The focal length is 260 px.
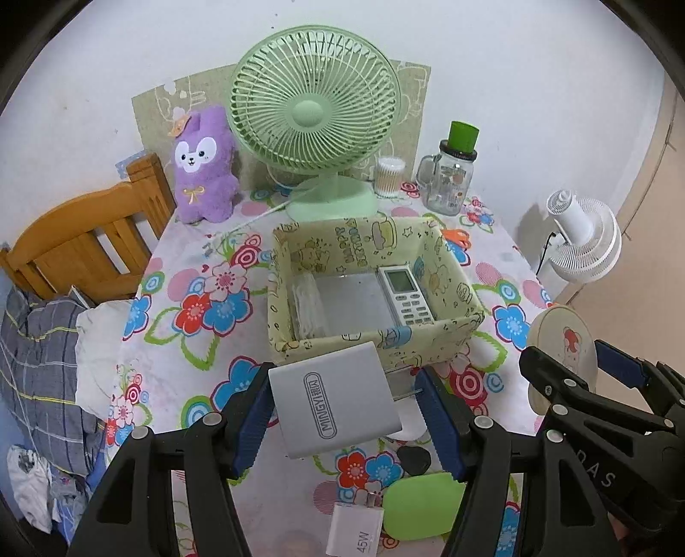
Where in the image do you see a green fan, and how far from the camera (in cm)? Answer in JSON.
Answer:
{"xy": [315, 116], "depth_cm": 24.2}

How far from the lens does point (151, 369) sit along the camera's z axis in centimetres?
26.9

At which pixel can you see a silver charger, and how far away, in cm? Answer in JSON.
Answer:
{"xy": [336, 401], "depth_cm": 9.4}

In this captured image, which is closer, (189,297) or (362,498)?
(362,498)

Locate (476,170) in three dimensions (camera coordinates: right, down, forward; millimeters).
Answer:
(336, -333, 556)

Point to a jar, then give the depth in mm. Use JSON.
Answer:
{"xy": [450, 182], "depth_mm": 423}

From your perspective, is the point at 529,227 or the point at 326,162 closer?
the point at 326,162

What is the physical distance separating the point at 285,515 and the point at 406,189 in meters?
0.61

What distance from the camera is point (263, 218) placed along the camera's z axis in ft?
1.49

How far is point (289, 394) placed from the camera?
9.5cm

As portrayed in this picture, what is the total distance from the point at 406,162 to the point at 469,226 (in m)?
0.21

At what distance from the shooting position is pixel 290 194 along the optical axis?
1.565 ft

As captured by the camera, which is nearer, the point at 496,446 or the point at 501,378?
the point at 496,446

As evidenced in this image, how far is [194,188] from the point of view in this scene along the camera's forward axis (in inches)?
15.11

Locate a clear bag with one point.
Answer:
(306, 306)

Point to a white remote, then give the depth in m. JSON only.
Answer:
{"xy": [405, 296], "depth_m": 0.321}

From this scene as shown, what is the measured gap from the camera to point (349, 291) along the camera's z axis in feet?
1.14

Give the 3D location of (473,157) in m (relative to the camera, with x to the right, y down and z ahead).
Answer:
(0.228, -0.254, 0.380)

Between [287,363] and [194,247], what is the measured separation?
327mm

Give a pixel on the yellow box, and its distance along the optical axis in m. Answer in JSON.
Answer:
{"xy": [428, 343], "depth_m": 0.232}

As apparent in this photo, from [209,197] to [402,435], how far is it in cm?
47.1

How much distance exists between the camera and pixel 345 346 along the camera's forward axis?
20.5 centimetres

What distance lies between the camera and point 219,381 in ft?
0.90
